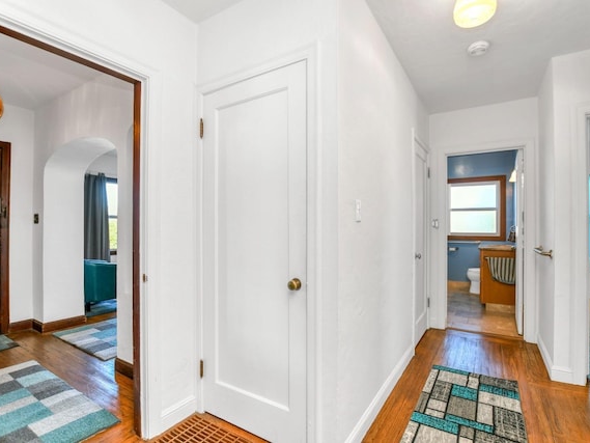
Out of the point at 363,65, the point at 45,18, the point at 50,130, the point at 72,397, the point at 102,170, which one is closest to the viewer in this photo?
the point at 45,18

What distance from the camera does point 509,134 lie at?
331cm

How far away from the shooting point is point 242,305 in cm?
191

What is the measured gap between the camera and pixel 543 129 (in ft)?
9.55

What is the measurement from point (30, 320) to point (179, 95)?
11.7 ft

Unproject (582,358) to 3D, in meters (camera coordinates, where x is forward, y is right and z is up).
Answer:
(2.38, 2.17, -1.03)

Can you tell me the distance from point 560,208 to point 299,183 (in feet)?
7.17

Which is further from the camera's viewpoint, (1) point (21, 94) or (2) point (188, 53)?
(1) point (21, 94)

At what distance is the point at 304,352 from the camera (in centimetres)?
165

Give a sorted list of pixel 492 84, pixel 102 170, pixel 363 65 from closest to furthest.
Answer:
1. pixel 363 65
2. pixel 492 84
3. pixel 102 170

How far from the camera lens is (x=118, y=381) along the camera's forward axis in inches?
100

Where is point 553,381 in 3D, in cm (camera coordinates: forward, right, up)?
(246, 201, -124)

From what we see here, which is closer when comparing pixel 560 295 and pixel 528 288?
pixel 560 295

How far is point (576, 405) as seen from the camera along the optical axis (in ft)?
7.03

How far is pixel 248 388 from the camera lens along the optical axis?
6.17 ft

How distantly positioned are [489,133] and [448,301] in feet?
8.65

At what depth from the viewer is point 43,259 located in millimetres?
3692

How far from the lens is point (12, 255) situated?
3746 mm

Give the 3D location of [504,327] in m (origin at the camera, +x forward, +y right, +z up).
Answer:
(3.67, 2.43, -1.23)

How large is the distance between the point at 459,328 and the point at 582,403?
1.52m

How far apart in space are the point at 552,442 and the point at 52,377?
11.4 feet

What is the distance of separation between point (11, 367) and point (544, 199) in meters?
4.87
